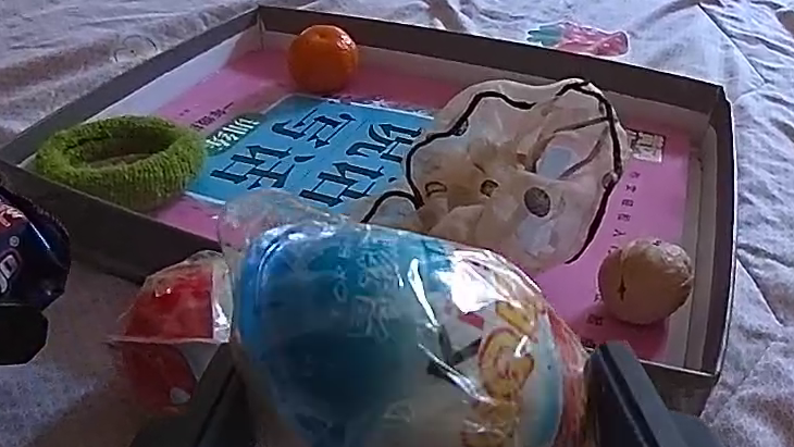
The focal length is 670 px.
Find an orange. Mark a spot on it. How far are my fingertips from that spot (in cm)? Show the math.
Where the fingertips would meet: at (433, 366), depth ≈ 12.9 cm
Orange: at (322, 57), depth ≈ 37.3 cm
Forward = object depth - fingertip depth = 37.3 - 12.9 = 24.4 cm
Right of the fingertips ≈ -6.1 cm
Down from the fingertips ≈ -10.8 cm
Straight-line distance = sqrt(forward^2 + right^2 + down^2) = sqrt(24.4^2 + (-6.1)^2 + (-10.8)^2) = 27.4 cm
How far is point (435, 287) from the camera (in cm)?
10.1
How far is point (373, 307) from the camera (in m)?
0.096
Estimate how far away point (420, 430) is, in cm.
9.2
